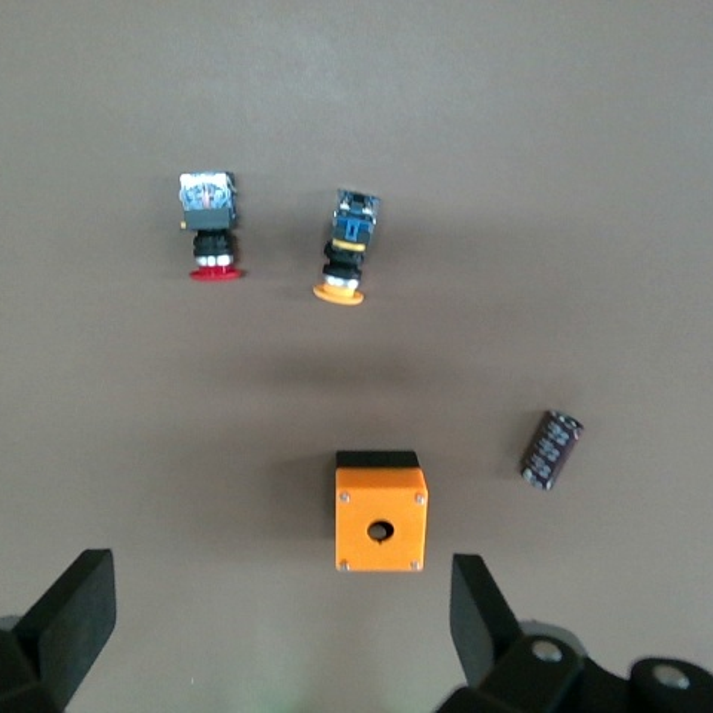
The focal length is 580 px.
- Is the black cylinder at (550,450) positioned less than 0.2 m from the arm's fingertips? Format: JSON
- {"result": false}
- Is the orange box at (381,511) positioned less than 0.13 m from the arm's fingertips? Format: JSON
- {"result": false}
